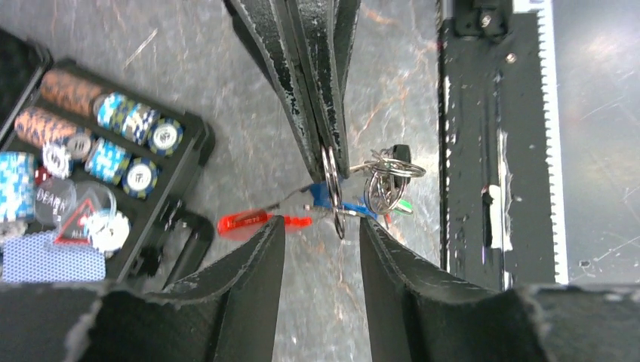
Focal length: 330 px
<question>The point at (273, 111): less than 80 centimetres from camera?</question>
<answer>Yep</answer>
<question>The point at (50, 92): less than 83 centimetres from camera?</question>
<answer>Yep</answer>
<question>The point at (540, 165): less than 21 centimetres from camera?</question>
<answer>Nope</answer>
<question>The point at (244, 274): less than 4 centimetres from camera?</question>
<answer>Nope</answer>
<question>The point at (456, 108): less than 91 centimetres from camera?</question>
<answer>Yep</answer>
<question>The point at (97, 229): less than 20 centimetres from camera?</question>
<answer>Nope</answer>
